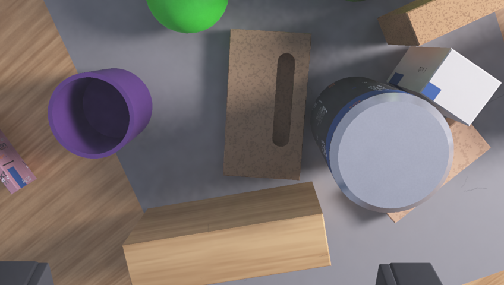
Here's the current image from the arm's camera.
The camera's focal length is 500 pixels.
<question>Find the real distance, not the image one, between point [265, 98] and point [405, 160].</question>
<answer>13 cm.</answer>
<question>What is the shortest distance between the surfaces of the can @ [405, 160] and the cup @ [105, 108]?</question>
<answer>12 cm.</answer>
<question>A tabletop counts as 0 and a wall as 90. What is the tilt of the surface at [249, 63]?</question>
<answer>0°.</answer>
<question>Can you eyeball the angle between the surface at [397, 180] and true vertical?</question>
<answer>90°.</answer>
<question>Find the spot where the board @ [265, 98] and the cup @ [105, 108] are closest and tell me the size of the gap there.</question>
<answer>6 cm.</answer>
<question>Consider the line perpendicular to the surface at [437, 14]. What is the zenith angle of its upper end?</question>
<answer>0°.</answer>
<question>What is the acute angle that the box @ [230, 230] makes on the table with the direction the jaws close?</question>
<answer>11°.</answer>
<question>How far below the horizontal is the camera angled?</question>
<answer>78°.</answer>
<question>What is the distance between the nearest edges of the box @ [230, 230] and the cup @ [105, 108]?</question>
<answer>6 cm.</answer>
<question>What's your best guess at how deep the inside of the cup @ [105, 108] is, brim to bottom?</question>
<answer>5 cm.</answer>
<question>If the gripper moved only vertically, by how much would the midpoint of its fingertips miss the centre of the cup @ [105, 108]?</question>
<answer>10 cm.</answer>
